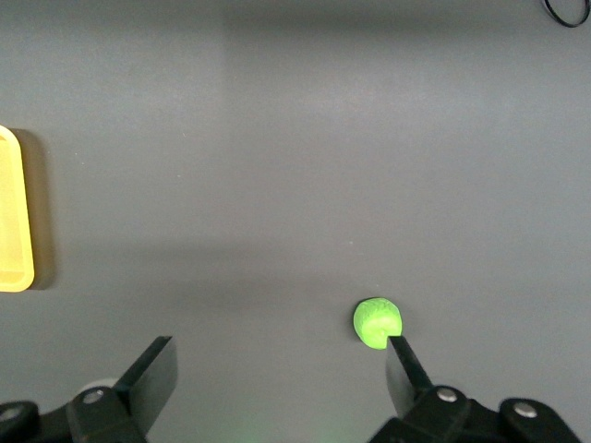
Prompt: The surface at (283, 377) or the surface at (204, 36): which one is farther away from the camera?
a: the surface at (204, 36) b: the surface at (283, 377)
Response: b

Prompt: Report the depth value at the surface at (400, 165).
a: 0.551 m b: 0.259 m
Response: a

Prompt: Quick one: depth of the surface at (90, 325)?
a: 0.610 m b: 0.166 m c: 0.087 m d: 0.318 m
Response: a

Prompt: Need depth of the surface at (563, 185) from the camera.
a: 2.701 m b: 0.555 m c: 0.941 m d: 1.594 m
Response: b

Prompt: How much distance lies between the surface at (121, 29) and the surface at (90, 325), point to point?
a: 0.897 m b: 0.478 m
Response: b

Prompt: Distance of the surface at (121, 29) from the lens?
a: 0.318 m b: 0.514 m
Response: b

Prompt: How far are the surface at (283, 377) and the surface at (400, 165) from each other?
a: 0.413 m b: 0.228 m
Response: a

